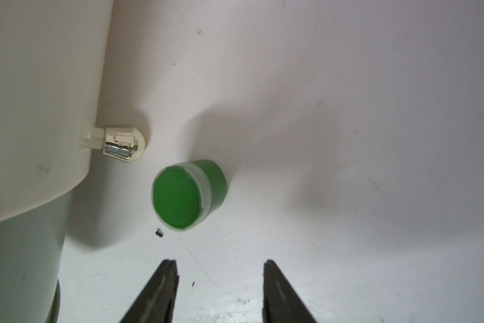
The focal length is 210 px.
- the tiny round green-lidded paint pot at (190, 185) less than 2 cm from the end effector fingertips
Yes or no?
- No.
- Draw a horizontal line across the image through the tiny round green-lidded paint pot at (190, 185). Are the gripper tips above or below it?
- Below.
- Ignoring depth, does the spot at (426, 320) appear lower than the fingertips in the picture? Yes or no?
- Yes.
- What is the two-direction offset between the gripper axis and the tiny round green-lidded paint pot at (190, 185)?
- 1.3 cm left; 2.7 cm up.
